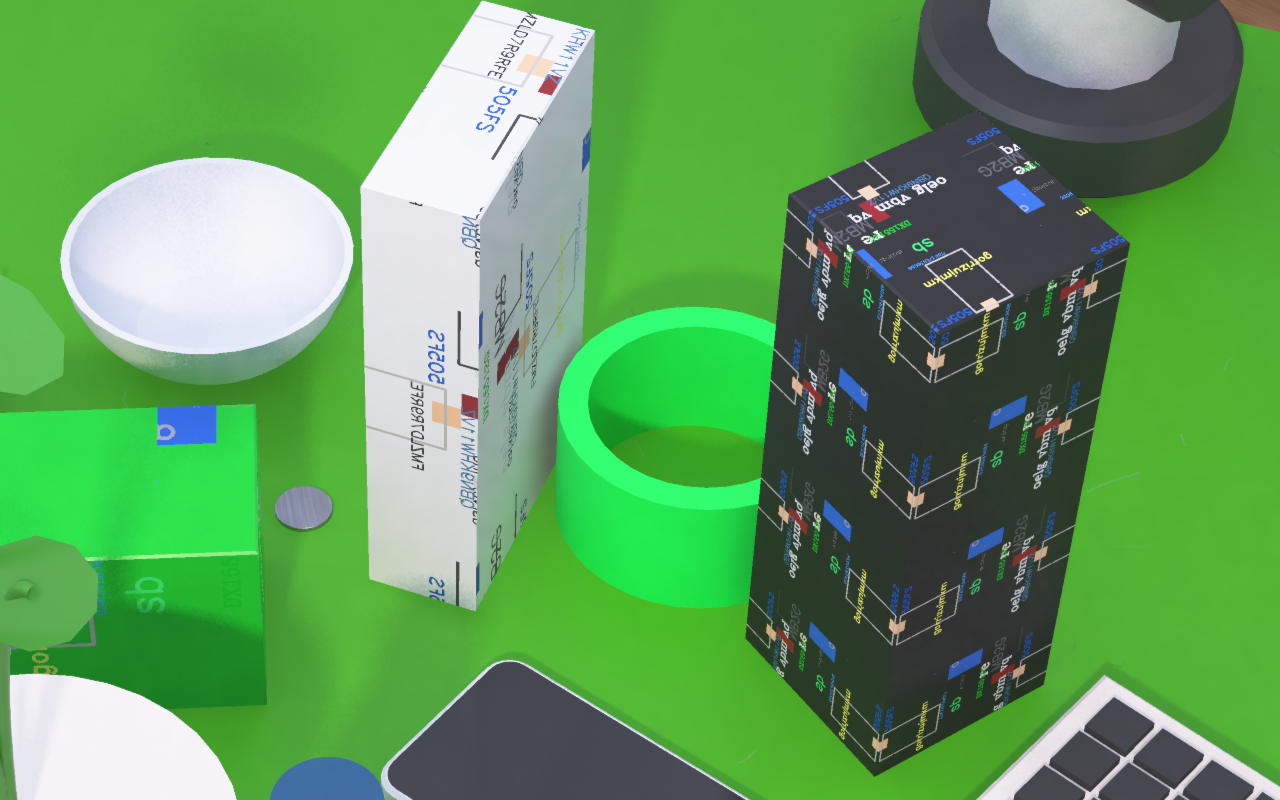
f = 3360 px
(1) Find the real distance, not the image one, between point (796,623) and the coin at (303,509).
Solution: approx. 181 millimeters
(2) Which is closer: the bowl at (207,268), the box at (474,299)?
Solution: the box
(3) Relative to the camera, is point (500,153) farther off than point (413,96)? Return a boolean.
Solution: false
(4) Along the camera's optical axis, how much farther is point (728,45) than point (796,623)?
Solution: approx. 257 millimeters
